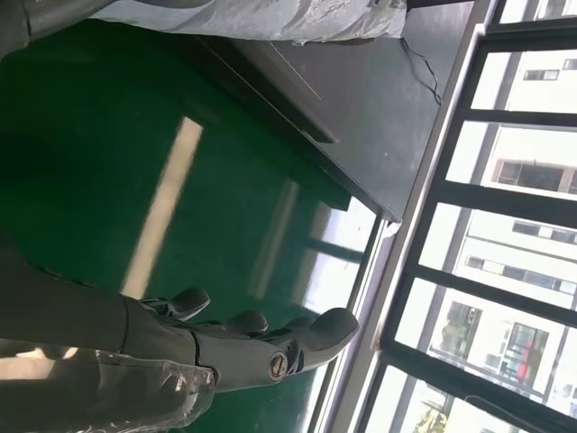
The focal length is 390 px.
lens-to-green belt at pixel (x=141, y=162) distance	12.8in.
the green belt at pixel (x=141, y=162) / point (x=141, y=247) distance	3.0in.
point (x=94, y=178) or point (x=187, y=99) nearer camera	Point (x=94, y=178).
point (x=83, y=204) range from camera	11.4in.
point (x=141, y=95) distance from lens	12.2in.
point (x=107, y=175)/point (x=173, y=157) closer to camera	Point (x=107, y=175).
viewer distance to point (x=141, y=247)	13.5in.
